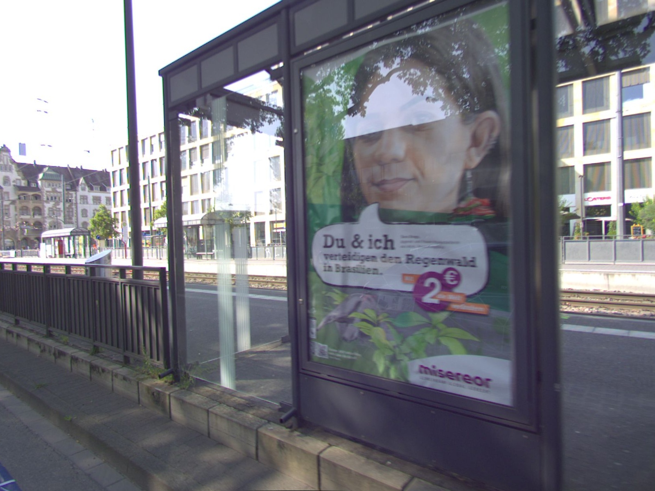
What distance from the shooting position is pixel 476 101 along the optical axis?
185 centimetres

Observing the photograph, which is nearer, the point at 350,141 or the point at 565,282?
the point at 565,282

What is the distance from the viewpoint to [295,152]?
2.37 meters

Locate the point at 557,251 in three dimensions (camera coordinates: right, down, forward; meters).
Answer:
(0.87, 0.02, 1.62)

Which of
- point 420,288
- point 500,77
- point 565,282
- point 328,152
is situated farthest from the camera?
point 420,288

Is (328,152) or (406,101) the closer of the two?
(406,101)

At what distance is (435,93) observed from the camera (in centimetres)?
196

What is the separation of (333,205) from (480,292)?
10159 millimetres

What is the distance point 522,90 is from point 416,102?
484 mm

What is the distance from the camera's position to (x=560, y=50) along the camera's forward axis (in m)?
1.64

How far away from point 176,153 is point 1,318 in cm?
572

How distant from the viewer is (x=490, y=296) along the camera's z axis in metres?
9.94

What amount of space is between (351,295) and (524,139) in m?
9.77

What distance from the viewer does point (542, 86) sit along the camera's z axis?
166cm

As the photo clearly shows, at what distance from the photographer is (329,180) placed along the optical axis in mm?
2289

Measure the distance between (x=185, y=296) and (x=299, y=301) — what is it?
2.73 meters

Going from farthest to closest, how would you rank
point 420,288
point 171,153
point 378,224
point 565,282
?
point 420,288 > point 171,153 > point 378,224 > point 565,282

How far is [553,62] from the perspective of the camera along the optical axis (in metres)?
1.64

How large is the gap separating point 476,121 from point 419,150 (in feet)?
0.94

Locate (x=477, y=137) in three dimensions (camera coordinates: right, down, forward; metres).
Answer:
(0.66, -0.47, 1.87)

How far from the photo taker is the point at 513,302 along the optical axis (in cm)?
953

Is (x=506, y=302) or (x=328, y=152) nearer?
(x=328, y=152)

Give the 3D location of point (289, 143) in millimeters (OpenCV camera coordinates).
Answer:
(-233, -600, 2444)
